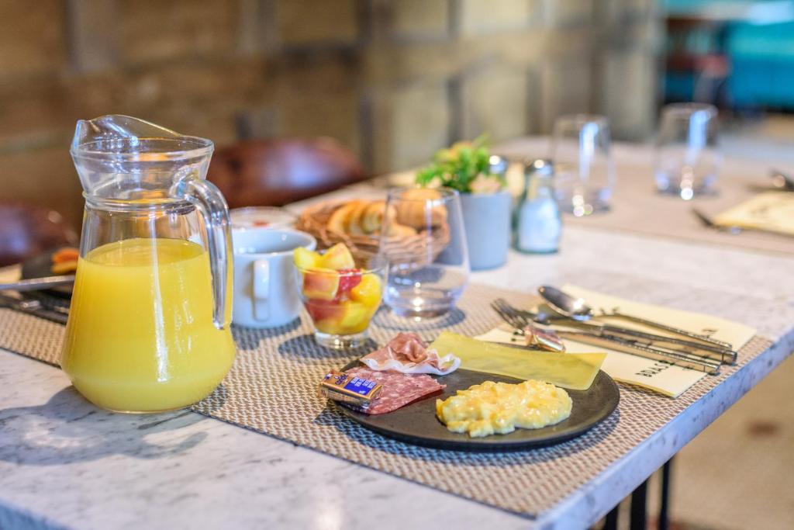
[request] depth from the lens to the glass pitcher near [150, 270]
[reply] The depth is 1.083 m.
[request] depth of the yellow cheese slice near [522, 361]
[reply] The depth is 1.171 m.
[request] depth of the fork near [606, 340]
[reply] The depth is 1.253 m.
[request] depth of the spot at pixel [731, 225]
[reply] The depth is 1.667 m.
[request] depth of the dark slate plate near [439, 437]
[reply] The depth is 1.041 m.
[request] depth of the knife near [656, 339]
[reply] The depth is 1.242 m.
